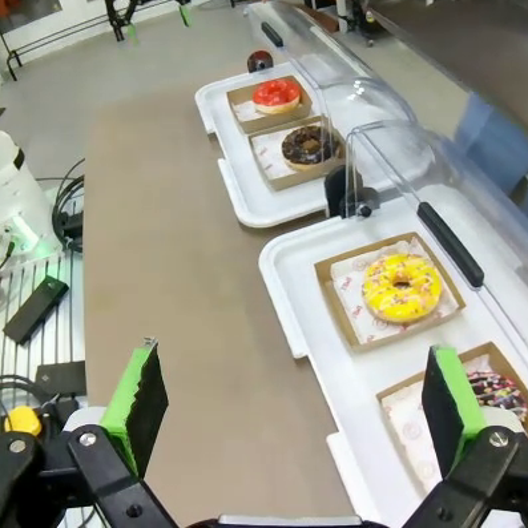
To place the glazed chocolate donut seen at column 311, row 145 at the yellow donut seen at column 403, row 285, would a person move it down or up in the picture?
Down

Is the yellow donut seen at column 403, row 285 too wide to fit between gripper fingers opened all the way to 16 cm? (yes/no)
No

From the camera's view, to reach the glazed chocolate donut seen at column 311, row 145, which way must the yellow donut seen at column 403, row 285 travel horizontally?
Left

